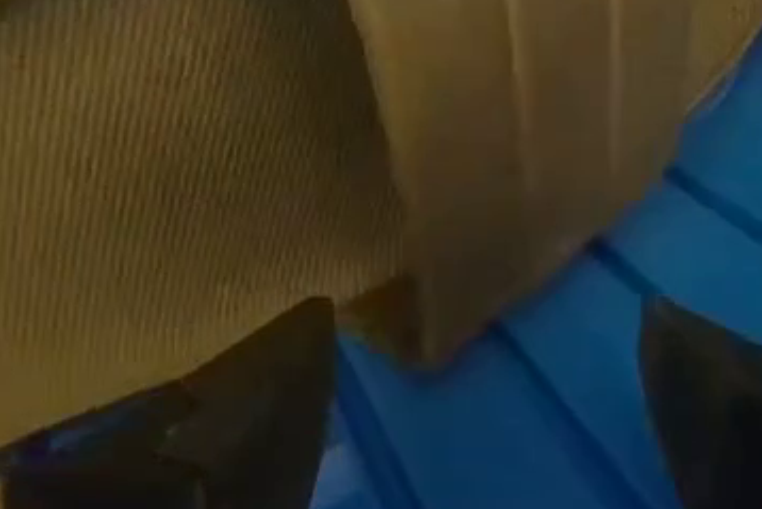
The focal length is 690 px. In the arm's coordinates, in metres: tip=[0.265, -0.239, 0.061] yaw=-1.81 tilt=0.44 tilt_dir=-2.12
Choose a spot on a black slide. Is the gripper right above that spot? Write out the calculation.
Black slide: at (167, 128)
Where the gripper would land: (427, 285)
Error right in the image: about -0.039 m
Error up in the image: about 0.028 m
Image right, in the arm's axes = (cos(yaw), sin(yaw)) = (cos(-1.81), sin(-1.81)) = (-0.237, -0.972)
Image up, in the arm's axes = (-sin(yaw), cos(yaw)) = (0.972, -0.237)
Move = error right * image right + error up * image up = -0.039 * (-0.237, -0.972) + 0.028 * (0.972, -0.237) = (0.036, 0.031) m
Target = tip + move = (0.265, -0.239) + (0.036, 0.031) = (0.301, -0.208) m
Distance to move = sqrt(0.036^2 + 0.031^2) = 0.048 m
Lined up (within 0.02 m)? 0.048 >= 0.02, so no
